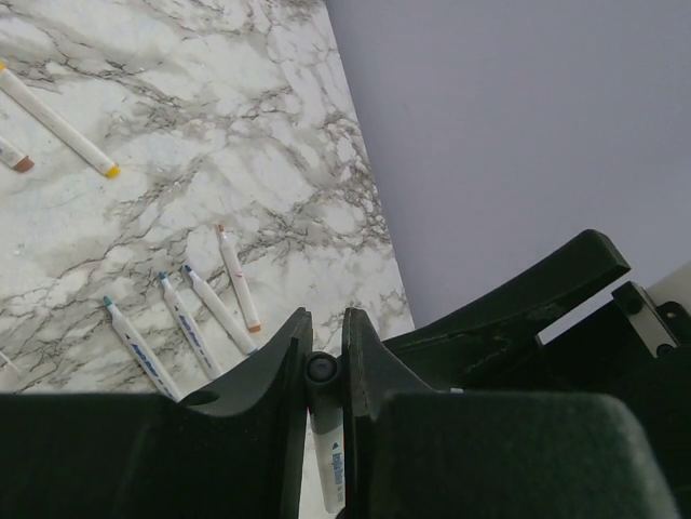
**Question:** Of the surface at (255, 250) and the surface at (373, 348), which is a longer way from the camera?
**Answer:** Between the surface at (373, 348) and the surface at (255, 250), the one that lies farther from the camera is the surface at (255, 250).

**Question:** Which is farther away in this picture, the surface at (420, 131) or the surface at (581, 77)?
**Answer:** Of the two, the surface at (420, 131) and the surface at (581, 77), the farther is the surface at (420, 131).

**Question:** What's the z-distance of the surface at (177, 351) from the camera?
**Answer:** The distance between the lens and the surface at (177, 351) is 0.359 m.

**Question:** Tell me the distance from the camera to the surface at (36, 357).
**Answer:** The surface at (36, 357) lies at roughly 0.272 m from the camera.

**Question:** The surface at (391, 279) — depth?
**Answer:** The distance from the camera to the surface at (391, 279) is 0.716 m.

**Question:** Can you measure the surface at (255, 250) to the surface at (36, 357)?
**Answer:** distance from the surface at (255, 250) to the surface at (36, 357) is roughly 0.226 m

**Question:** distance from the surface at (391, 279) to the surface at (581, 77)?
**Answer:** The straight-line distance between the surface at (391, 279) and the surface at (581, 77) is 0.405 m.

